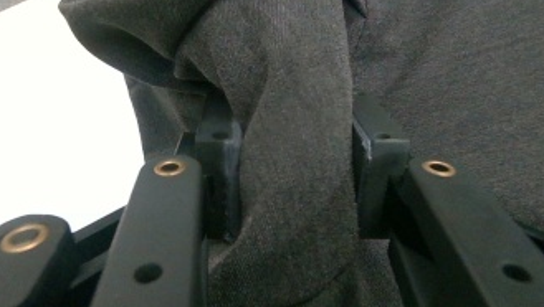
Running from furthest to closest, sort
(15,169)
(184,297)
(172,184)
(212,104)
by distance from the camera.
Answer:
(15,169) → (212,104) → (172,184) → (184,297)

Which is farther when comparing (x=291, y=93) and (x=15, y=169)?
(x=15, y=169)

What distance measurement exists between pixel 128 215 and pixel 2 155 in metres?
0.223

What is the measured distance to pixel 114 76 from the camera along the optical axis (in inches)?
10.24

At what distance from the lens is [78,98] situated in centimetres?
25.0

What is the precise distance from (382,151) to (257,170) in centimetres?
2.9

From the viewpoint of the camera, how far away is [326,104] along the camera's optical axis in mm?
86

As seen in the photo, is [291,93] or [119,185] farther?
[119,185]

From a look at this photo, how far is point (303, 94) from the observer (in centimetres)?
8.6

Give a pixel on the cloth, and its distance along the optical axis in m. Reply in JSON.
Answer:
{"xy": [286, 155], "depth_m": 0.083}

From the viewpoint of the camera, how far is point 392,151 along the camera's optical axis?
8.2 cm

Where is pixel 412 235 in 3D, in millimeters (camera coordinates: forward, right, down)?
(80, 31, 18)

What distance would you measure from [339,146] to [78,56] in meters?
0.250

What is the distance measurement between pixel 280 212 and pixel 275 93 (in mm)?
28

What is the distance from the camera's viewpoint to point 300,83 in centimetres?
8.6

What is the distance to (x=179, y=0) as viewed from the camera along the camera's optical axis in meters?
0.092

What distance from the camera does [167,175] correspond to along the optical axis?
7.6 centimetres

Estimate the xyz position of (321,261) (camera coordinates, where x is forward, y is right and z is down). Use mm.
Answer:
(82, 11, 25)
